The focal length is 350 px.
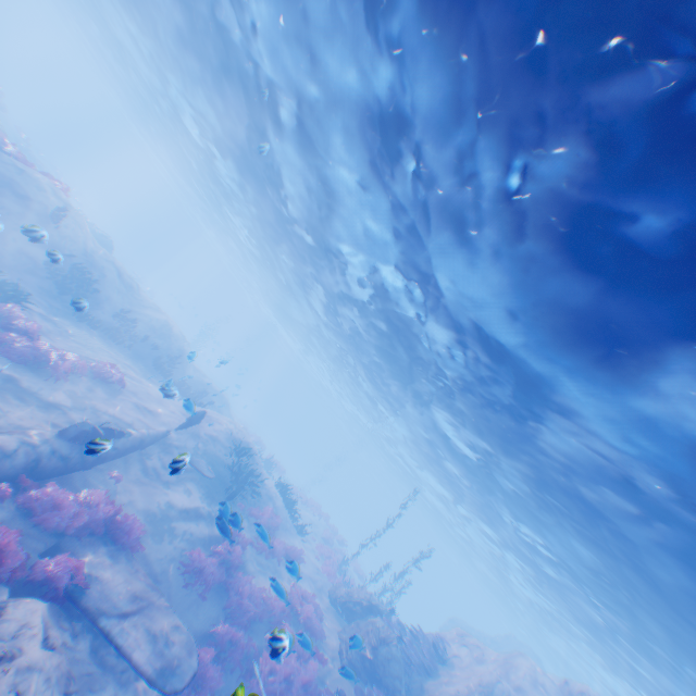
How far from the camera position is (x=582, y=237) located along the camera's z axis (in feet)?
23.1

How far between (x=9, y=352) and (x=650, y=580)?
23.7 meters

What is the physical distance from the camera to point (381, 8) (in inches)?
298

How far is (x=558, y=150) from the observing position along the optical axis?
6.42 m

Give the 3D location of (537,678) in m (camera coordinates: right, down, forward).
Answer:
(8.86, 15.41, 16.25)

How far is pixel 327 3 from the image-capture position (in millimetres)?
8688

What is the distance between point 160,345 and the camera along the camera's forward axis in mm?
21547

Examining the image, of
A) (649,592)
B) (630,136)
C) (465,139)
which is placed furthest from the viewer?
(649,592)

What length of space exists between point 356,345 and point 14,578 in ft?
71.1

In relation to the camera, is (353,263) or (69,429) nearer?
(69,429)

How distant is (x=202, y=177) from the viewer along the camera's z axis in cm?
3541

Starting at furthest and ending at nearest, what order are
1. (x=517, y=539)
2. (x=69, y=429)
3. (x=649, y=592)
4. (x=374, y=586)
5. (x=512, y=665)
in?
(x=374, y=586) → (x=517, y=539) → (x=512, y=665) → (x=649, y=592) → (x=69, y=429)

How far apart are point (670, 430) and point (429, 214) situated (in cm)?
817

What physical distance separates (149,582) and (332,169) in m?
14.5

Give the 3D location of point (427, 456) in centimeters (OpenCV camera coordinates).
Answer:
(685, 928, 2984)

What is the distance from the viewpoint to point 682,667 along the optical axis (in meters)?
15.2

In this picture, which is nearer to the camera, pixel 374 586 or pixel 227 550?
pixel 227 550

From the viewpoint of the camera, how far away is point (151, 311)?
22.1 meters

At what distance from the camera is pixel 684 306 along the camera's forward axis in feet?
20.6

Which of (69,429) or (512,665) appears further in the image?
(512,665)

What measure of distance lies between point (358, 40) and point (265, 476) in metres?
18.0

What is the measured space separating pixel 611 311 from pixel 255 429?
49460 millimetres

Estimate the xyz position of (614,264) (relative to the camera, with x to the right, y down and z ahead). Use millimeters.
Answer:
(5259, -1639, 6855)
